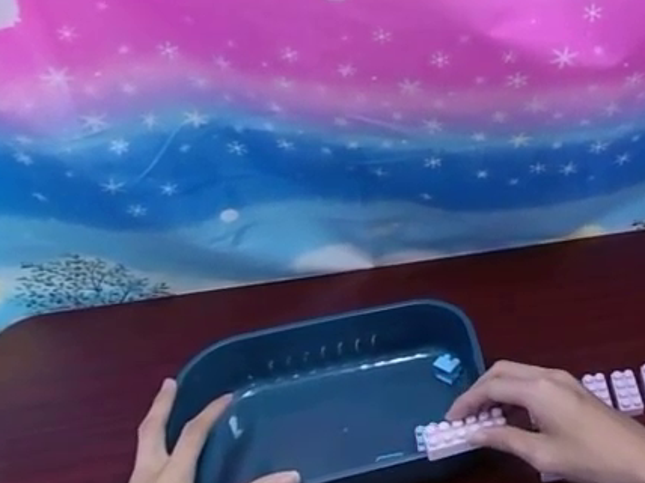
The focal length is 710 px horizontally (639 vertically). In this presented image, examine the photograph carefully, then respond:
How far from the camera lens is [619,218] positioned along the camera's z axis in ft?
2.372

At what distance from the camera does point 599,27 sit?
0.481 metres

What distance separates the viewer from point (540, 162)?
0.613 meters

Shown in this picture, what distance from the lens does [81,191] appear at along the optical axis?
673mm

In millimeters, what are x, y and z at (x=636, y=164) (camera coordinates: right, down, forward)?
(293, -78, 628)

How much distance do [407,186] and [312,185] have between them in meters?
0.090

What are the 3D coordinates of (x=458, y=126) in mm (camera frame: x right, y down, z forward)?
(108, -105, 578)

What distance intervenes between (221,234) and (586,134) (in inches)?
14.34

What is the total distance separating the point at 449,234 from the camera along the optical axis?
28.98 inches

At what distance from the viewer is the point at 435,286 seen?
0.745 metres

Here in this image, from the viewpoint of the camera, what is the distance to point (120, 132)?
645mm

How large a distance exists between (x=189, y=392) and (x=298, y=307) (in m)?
0.226

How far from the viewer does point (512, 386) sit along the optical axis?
0.478 m

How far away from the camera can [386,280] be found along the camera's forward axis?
78.4 cm

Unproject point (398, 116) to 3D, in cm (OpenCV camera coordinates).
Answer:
(5.9, -11.3, 57.9)
